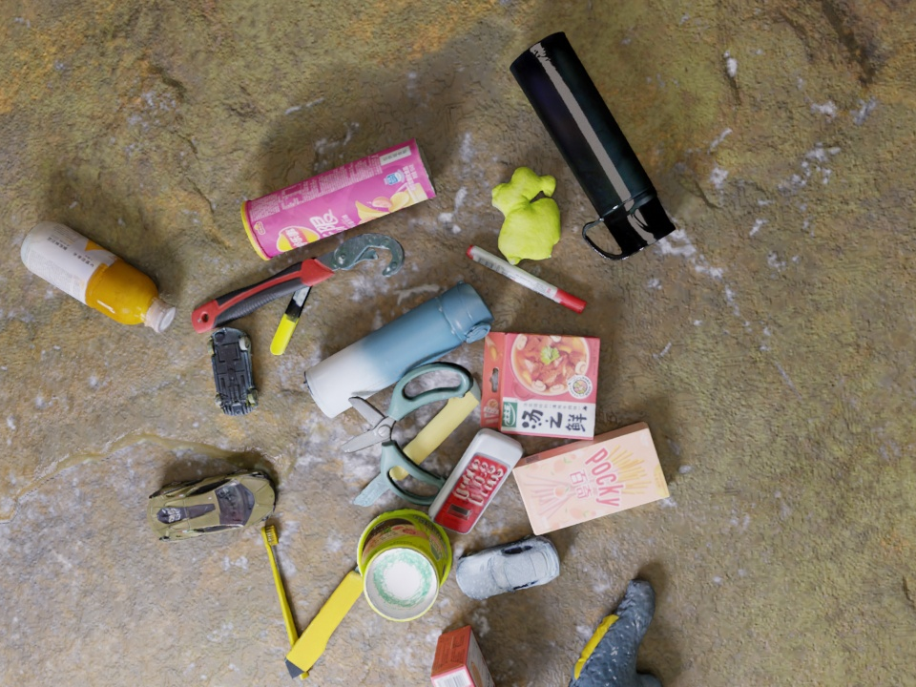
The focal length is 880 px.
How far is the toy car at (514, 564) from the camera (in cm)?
100.0
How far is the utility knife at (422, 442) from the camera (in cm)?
101.3
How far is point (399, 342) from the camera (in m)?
0.950
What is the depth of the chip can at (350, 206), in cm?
98.1
